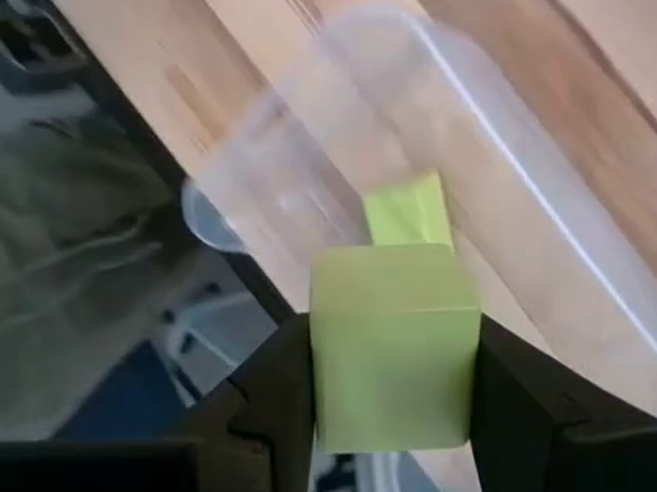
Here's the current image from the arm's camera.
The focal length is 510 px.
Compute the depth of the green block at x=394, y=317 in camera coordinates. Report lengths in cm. Its depth is about 8.5 centimeters.
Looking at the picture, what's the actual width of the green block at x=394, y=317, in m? Close to 0.028 meters.
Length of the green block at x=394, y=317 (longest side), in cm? Around 4.0 centimeters, longest side.
